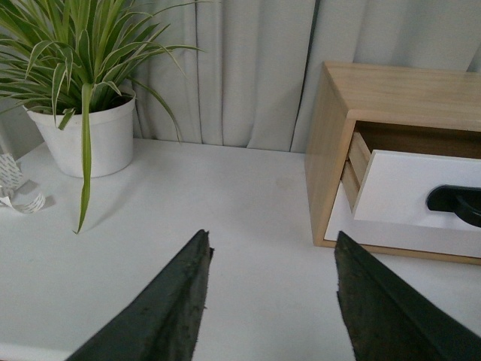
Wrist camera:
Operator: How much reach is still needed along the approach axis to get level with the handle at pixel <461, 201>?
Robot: 6.0 inches
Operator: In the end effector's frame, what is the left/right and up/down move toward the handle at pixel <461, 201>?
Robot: 7.7 inches right / 3.2 inches down
